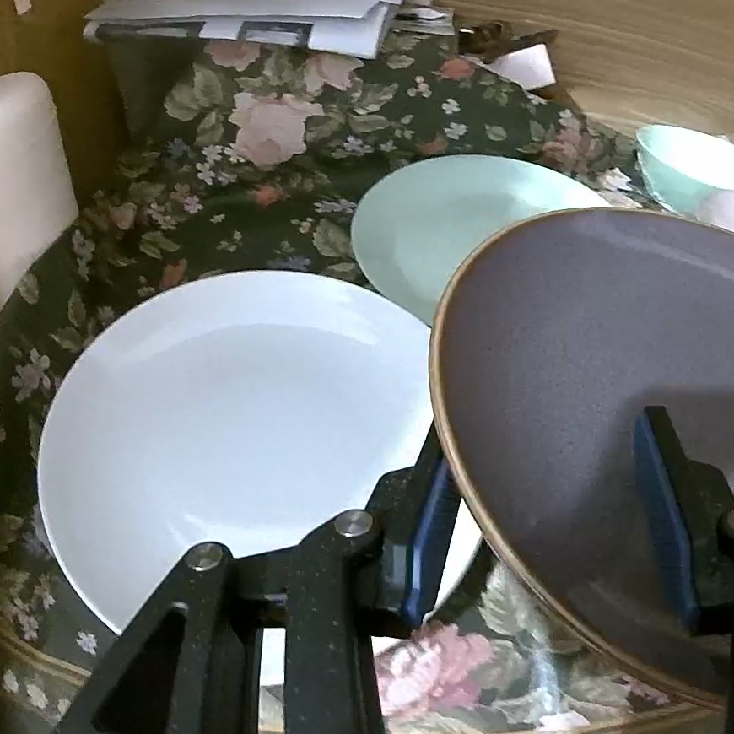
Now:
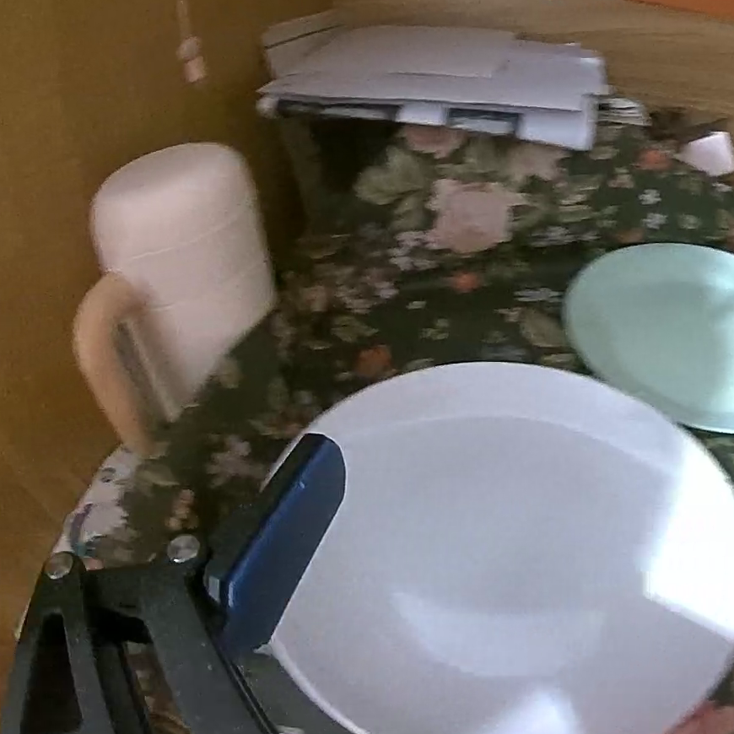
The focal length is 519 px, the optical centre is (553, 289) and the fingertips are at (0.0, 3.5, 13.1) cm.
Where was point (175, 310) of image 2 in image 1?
out of view
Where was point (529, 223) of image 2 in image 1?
[325, 133]
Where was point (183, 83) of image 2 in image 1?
[14, 17]
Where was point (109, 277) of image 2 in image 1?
out of view
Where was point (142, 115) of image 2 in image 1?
out of view
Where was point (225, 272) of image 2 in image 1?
[29, 195]
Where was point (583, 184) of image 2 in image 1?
[377, 93]
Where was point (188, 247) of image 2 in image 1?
out of view
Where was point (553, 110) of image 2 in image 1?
[340, 18]
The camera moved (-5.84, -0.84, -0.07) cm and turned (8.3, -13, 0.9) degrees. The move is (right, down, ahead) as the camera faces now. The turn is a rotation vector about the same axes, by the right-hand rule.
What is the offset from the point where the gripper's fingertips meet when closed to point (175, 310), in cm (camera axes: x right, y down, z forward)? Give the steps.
Same point in image 1: out of view, so can't triangulate
Depth by eye ≈ 17.2 cm
Right of the camera ≈ -15.6 cm
Down from the camera ≈ 0.9 cm
Offset = (right, down, depth) − fingertips = (-15.6, 0.9, 17.2) − (0.0, 3.5, 13.1) = (-15.6, -2.6, 4.1) cm
If I closed now, would that point be between the fingertips? no
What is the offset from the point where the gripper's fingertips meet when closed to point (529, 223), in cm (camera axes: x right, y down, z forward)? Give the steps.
Same point in image 1: (325, 133)
Lens distortion: too large to triangulate
Depth by eye ≈ 33.0 cm
Right of the camera = (x − centre x) × depth ÷ focal length = (529 − 553) × 33.0 ÷ 519 = -1.5 cm
Down from the camera = (y − centre y) × depth ÷ focal length = (223 − 289) × 33.0 ÷ 519 = -4.2 cm
Offset = (right, down, depth) − fingertips = (-1.5, -4.2, 33.0) − (0.0, 3.5, 13.1) = (-1.5, -7.7, 19.9) cm
If I closed now, would that point be between the fingertips? no
